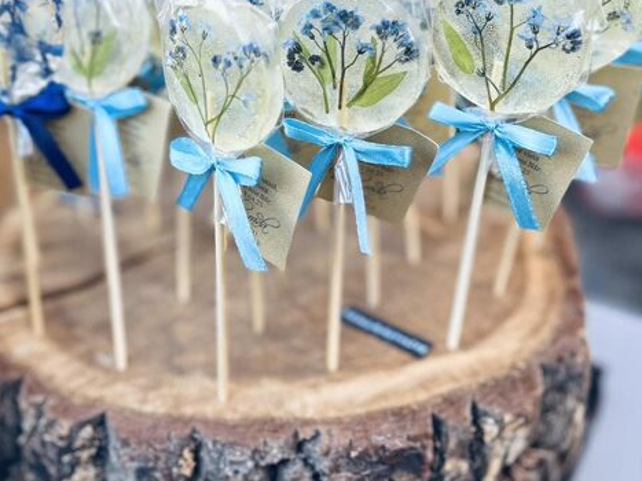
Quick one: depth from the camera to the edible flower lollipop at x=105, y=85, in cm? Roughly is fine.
about 51 centimeters
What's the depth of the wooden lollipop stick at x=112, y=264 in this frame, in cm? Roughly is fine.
about 52 centimeters
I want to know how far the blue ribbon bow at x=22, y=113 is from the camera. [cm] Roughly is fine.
about 51 centimeters
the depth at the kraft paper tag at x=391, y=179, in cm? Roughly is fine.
about 49 centimeters
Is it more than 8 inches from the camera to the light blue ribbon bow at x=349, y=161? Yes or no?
yes
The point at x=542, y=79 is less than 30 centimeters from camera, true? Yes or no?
no
